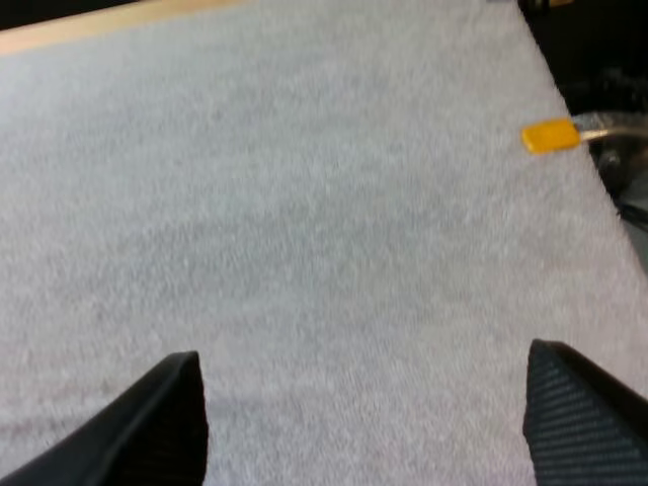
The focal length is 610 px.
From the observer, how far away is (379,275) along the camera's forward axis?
0.36 meters

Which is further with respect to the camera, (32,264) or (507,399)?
(32,264)

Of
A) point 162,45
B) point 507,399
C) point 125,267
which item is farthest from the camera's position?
point 162,45

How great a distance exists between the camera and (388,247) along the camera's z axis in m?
0.38

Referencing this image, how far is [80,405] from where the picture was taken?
34.8 cm

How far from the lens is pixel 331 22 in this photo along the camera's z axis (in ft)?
1.83

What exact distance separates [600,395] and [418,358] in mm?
236

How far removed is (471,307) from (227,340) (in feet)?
0.46

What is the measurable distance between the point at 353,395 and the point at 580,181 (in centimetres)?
19.5

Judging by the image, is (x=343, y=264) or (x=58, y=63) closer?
(x=343, y=264)

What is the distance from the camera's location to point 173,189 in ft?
1.49

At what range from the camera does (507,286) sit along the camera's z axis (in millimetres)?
342

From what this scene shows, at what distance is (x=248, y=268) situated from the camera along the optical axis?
0.39m

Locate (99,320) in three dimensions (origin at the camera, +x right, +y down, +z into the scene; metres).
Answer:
(-0.144, 0.042, 0.387)

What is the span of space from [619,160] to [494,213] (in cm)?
11.2

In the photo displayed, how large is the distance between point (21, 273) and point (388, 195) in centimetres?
25.9

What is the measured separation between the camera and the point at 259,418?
12.55 inches

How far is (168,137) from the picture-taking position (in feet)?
1.64

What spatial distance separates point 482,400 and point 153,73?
423 millimetres

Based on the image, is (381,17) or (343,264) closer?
(343,264)

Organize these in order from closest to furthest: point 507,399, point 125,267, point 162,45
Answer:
point 507,399 → point 125,267 → point 162,45

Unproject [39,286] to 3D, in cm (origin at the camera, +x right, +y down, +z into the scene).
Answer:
(-19.6, 2.3, 42.0)

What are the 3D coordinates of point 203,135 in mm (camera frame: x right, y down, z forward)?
(-102, -93, 491)
